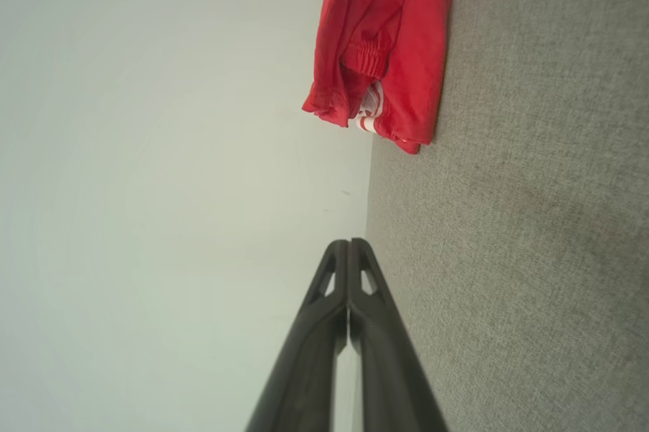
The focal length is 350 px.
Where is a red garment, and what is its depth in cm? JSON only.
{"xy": [379, 56], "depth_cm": 21.6}
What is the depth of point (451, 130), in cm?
19.4
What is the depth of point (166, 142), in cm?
48.7
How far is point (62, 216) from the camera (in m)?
0.496
